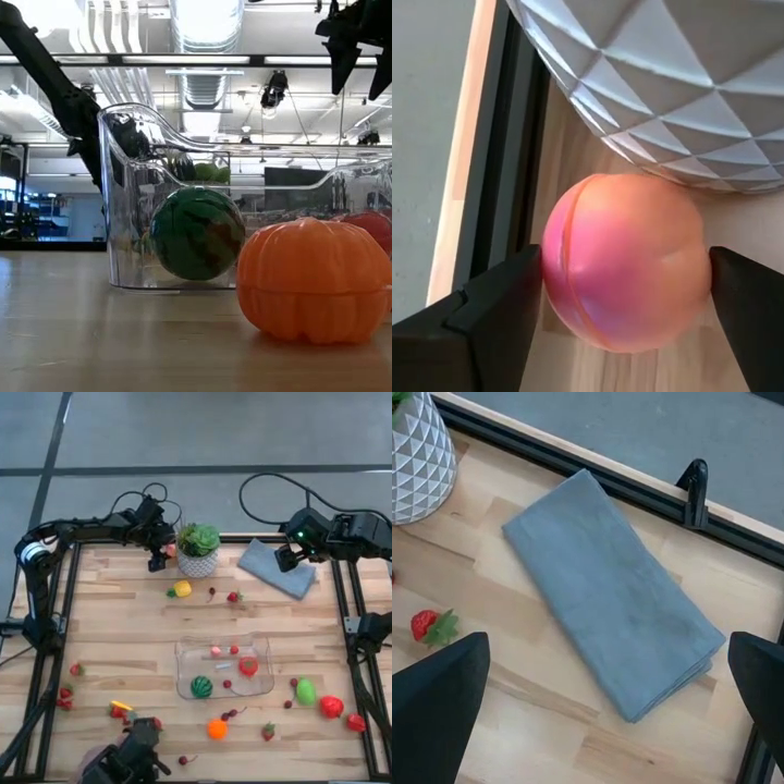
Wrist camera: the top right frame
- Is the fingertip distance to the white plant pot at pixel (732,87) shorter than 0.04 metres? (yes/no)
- no
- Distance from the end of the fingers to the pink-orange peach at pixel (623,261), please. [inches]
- approx. 0.7 inches
